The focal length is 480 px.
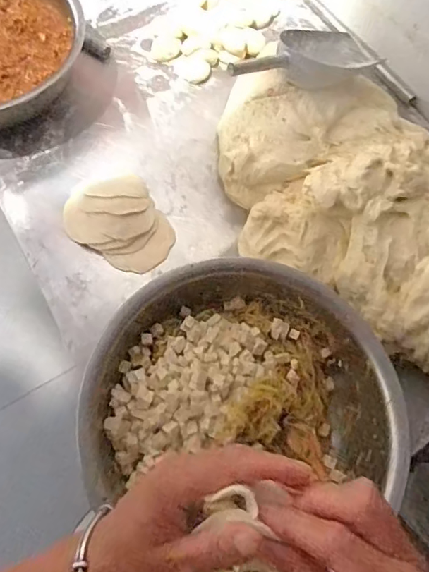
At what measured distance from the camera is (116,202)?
778 millimetres

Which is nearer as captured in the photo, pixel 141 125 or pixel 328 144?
pixel 328 144

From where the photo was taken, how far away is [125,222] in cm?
78.0

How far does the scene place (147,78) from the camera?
93.0cm

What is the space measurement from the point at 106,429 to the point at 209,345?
0.167 meters

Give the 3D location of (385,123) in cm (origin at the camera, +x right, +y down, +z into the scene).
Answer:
(28.2, -27.0, 77.6)

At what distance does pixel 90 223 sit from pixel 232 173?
0.825 feet

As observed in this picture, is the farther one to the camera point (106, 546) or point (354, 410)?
point (354, 410)

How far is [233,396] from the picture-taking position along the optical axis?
0.619 m

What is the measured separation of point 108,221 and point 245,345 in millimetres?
307

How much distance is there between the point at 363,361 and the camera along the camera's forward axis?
2.194ft

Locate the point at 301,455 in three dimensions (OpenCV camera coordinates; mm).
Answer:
(104, 201, 615)

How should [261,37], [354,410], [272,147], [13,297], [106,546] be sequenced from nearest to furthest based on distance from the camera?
[106,546] → [354,410] → [272,147] → [261,37] → [13,297]

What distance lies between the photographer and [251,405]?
61.9 cm

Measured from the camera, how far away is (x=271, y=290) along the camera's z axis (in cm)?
69.6

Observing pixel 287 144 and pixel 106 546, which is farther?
pixel 287 144

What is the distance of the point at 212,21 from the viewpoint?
0.965 meters

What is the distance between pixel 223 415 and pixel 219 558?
0.323 m

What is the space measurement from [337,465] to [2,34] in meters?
0.925

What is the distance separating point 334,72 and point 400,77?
0.711 feet

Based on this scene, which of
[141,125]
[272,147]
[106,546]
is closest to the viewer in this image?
[106,546]

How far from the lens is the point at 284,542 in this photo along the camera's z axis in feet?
0.968

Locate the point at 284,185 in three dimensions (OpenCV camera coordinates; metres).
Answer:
(0.112, -0.167, 0.768)
